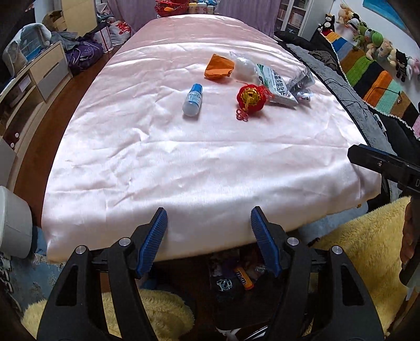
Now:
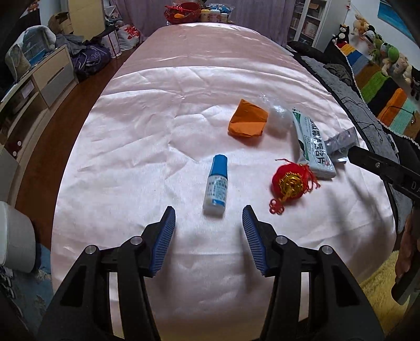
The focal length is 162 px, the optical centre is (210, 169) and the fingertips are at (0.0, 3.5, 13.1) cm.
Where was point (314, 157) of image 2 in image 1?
[274, 90]
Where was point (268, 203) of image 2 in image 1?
[235, 113]
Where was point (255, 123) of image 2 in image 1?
[224, 69]
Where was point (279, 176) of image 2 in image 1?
[241, 91]
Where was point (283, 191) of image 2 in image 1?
[244, 101]
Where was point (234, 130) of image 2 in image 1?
[208, 74]
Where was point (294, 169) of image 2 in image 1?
[252, 86]
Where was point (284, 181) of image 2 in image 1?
[244, 93]
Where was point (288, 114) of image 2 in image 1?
[251, 63]
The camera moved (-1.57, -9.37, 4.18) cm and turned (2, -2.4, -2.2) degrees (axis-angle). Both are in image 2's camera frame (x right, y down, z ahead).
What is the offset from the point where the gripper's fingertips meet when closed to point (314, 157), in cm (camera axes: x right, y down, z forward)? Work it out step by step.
Match in image 1: (274, 90)
Lens distortion: too large to triangulate
Depth ~ 16.9 cm
Right of the camera ~ 12.7 cm
Down from the camera ~ -1.4 cm
Offset = (right, down, depth) - fingertips = (12.7, -1.4, 16.9) - (0.0, 3.5, 13.1) = (12.7, -4.9, 3.8) cm
If I closed now, would that point be between the fingertips? no
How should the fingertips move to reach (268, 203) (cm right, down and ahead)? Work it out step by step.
Match in image 1: (235, 113)
Lens distortion: small
Without the rotation = (235, 113) rotated by (-2, 2.4, 2.2) degrees = (244, 120)
Shift in y = 120 - 203 = -83 px
Pixels from centre = 120 - 169 = -49 px
Depth = (focal length * move down - pixels from centre * move ahead) / shift = (162 * (-9.37) - (-49) * 4.18) / (-83) = (-1517.94 - (-204.82)) / (-83) = -1313.12 / (-83) = 15.8 cm
Right of the camera ~ 6.1 cm
Down from the camera ~ 3.6 cm
Offset = (right, down, depth) - fingertips = (6.1, 3.6, 15.8) - (0.0, 3.5, 13.1) = (6.1, 0.1, 2.7) cm
If I closed now, would that point be between the fingertips? no
